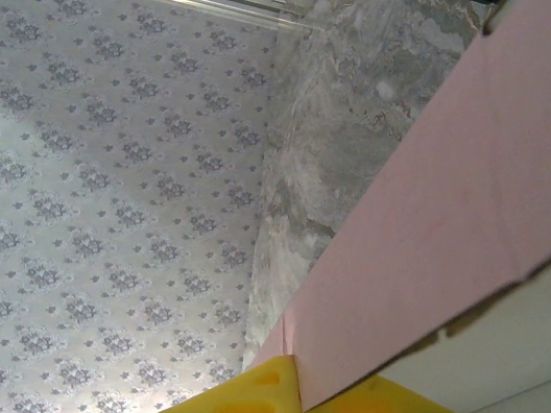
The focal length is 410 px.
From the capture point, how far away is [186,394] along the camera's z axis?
762 mm

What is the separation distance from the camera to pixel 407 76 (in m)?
0.302

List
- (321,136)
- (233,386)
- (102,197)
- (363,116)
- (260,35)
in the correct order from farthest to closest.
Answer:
(260,35)
(102,197)
(321,136)
(363,116)
(233,386)

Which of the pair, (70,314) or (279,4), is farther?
(279,4)

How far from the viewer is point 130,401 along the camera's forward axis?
740 millimetres

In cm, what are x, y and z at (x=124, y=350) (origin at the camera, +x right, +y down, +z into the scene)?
(-27.2, 26.1, 73.7)

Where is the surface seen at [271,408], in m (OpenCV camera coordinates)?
(-0.001, 0.035, 0.069)

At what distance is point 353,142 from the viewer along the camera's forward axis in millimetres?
385

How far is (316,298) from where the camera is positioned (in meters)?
0.081

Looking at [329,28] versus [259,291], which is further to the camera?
[259,291]

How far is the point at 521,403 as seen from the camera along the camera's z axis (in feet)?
0.581

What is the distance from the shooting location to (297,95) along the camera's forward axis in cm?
58.2

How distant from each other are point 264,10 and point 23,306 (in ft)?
2.225

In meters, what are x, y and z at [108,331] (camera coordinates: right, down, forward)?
(-0.298, 0.223, 0.732)

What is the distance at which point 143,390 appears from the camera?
745 millimetres

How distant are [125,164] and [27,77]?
0.206 m

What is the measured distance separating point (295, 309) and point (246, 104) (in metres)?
0.741

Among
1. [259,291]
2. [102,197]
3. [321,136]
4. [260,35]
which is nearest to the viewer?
[321,136]

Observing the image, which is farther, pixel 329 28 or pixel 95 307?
pixel 95 307

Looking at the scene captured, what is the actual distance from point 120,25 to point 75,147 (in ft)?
0.754

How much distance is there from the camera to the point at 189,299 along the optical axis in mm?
765

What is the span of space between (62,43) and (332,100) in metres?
0.528

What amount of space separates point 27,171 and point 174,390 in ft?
1.528
